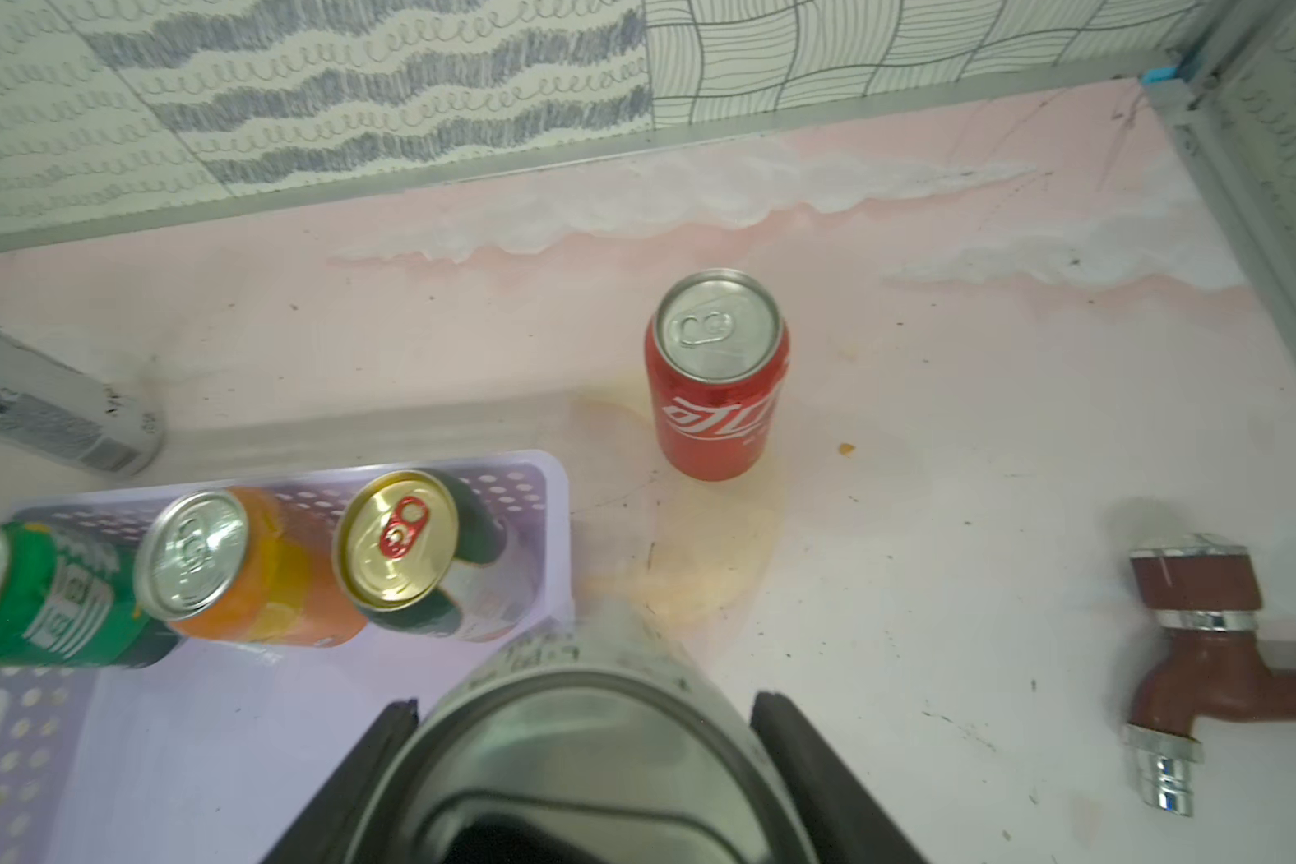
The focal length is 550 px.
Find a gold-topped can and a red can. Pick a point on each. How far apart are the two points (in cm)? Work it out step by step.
Gold-topped can: pixel (433, 565), depth ≈ 21.9 cm
Red can: pixel (718, 329), depth ≈ 24.1 cm
Difference across the image ≈ 14.8 cm
Depth difference = 24.1 − 21.9 = 2.2 cm
Total distance = √(difference across the image² + depth difference²) = √(14.8² + 2.2²) = 15.0 cm
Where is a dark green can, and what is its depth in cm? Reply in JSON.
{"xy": [22, 593], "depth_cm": 26.4}
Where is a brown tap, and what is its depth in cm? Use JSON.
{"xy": [1211, 678], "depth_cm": 23.4}
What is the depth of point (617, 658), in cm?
6.9
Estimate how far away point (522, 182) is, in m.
0.456
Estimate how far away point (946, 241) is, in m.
0.362
